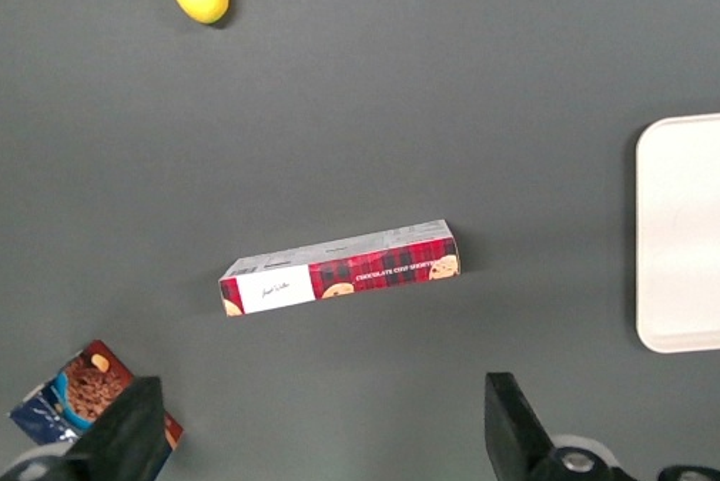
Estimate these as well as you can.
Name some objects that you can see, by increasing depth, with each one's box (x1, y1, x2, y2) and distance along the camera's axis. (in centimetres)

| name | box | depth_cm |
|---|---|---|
| red cookie box | [220, 220, 461, 317] | 54.0 |
| blue brown snack box | [9, 340, 184, 462] | 60.9 |

